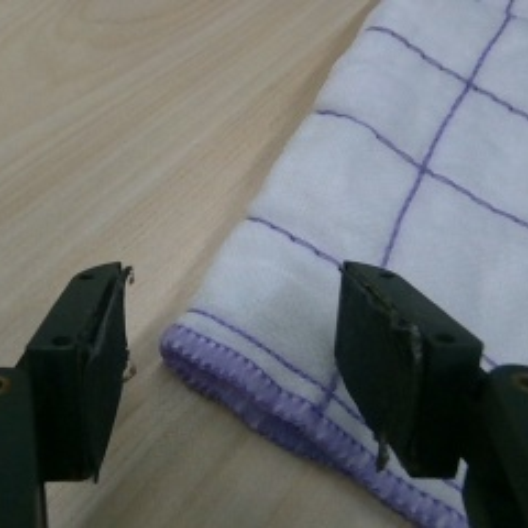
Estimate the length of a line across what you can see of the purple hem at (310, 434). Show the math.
True size ≈ 1.1 cm
Edges: (299, 452), (325, 413)
Apparent size = √((325 − 299)² + (452 − 413)²) = 47 px
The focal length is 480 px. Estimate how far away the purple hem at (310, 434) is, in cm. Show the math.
Depth = focal length × true size ÷ apparent size = 480 × 1.1 ÷ 47 = 11.2 cm
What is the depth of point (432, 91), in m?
0.172
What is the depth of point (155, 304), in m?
0.130
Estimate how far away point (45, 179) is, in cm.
14.4
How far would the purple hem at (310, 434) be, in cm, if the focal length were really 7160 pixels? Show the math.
Depth = focal length × true size ÷ apparent size = 7160 × 1.1 ÷ 47 = 167.6 cm
